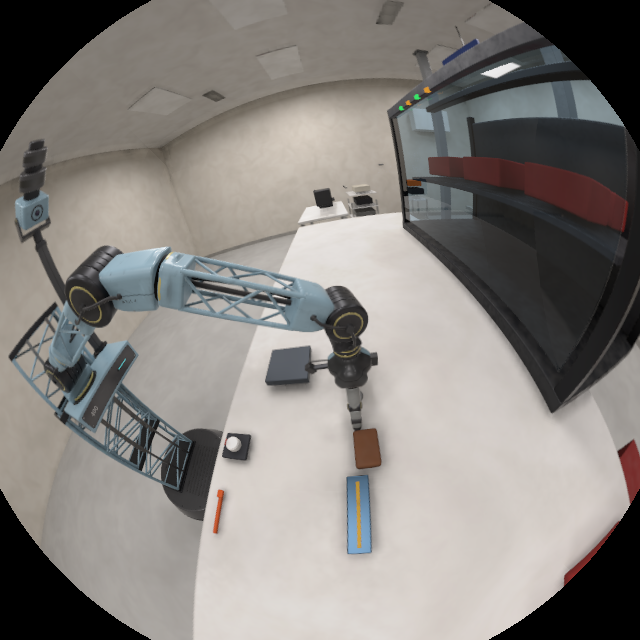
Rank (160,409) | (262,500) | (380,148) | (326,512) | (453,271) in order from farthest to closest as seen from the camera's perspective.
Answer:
(380,148) > (160,409) > (453,271) > (262,500) > (326,512)

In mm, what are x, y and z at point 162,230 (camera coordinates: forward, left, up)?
(3965, 3780, 2148)

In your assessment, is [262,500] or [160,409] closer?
[262,500]

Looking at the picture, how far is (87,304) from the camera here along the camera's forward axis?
0.667 ft

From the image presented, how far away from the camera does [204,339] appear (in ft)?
7.714

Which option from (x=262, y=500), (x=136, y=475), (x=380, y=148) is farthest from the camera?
(x=380, y=148)

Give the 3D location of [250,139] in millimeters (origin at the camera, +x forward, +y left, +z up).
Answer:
(3632, 1603, 4164)

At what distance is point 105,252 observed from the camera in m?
0.231

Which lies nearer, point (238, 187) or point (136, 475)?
point (136, 475)

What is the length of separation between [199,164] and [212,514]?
6.277 m

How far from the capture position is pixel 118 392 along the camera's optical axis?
2.222 feet

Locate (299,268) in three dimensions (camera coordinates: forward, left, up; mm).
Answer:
(1352, 130, 327)

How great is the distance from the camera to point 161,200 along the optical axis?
3811 millimetres

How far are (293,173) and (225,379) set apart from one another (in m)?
4.618

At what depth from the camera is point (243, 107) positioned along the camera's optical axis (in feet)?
10.068

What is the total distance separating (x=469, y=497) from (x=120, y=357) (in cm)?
108.4

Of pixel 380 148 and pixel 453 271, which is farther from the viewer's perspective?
pixel 380 148

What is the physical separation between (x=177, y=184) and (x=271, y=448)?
6511mm

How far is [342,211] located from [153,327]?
11.612 feet

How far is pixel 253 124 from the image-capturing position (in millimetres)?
3390

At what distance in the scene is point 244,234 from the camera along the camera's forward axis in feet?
16.975

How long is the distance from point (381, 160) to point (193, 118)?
4462mm

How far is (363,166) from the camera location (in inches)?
159.96
